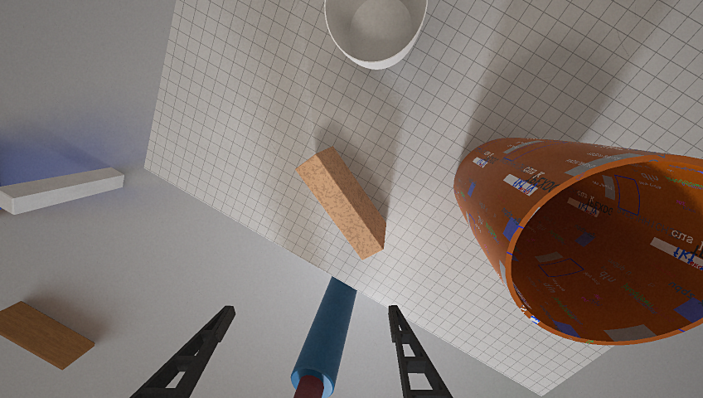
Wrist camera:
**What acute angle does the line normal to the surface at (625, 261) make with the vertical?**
89 deg

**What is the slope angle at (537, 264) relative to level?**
88 deg

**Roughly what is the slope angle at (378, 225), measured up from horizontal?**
90 deg

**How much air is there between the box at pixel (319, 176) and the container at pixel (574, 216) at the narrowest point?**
9.9 cm

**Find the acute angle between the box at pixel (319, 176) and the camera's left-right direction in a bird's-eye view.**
55 deg

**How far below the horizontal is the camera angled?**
69 deg

